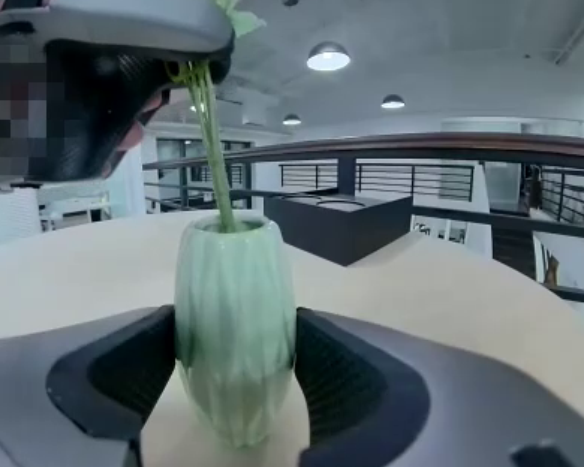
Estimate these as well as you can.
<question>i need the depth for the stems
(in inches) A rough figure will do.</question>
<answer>About 4 inches.</answer>
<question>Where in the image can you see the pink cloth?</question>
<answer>The camera can't see the pink cloth from here.</answer>
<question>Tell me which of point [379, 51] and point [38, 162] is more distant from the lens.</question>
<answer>Point [379, 51] is further away.</answer>
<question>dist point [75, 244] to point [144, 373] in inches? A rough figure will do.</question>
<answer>Looks like 18 inches.</answer>
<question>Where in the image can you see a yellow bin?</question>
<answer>I can't see the yellow bin here.</answer>
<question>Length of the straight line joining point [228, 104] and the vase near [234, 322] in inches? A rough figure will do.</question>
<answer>About 195 inches apart.</answer>
